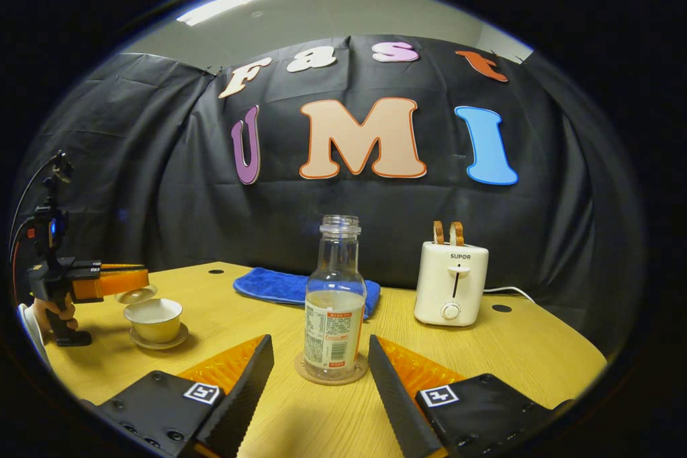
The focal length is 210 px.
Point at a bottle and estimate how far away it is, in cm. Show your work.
Location: (334, 303)
Edges: (305, 296), (365, 299)
Size in pixels = sqrt((365 - 305)^2 + (299 - 296)^2) = 60 px
Physical size: about 5.3 cm
Distance = focal length * physical size / size in pixels = 210 * 5.3 / 60 = 18.6 cm
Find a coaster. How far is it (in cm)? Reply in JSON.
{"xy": [333, 380], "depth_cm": 18.7}
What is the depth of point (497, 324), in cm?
30.0
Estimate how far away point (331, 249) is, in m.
0.187
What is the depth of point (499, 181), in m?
0.416
